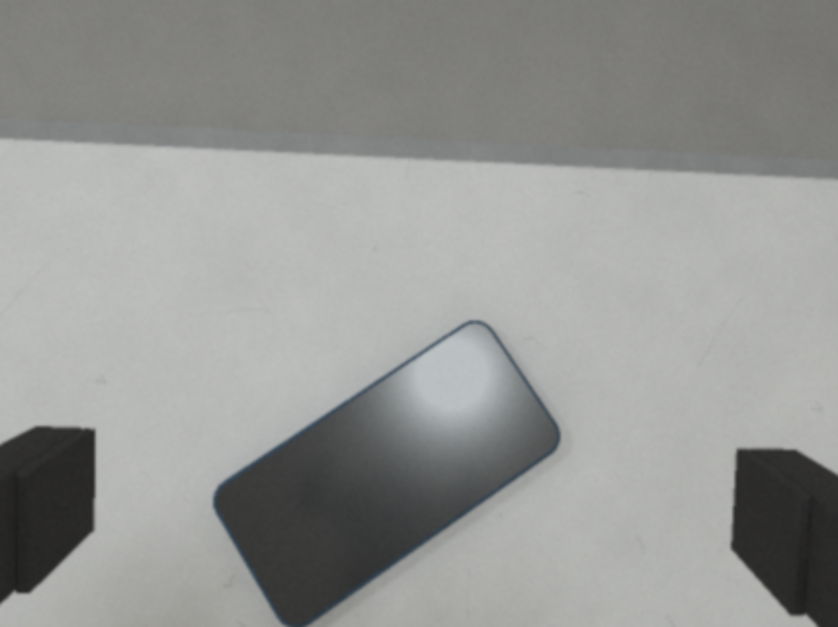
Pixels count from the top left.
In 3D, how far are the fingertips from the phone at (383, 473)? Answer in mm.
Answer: Around 263 millimetres to the phone at (383, 473).
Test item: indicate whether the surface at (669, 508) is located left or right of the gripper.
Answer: Right, no doubt.
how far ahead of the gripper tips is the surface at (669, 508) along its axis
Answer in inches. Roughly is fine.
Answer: That'd be 10 inches.
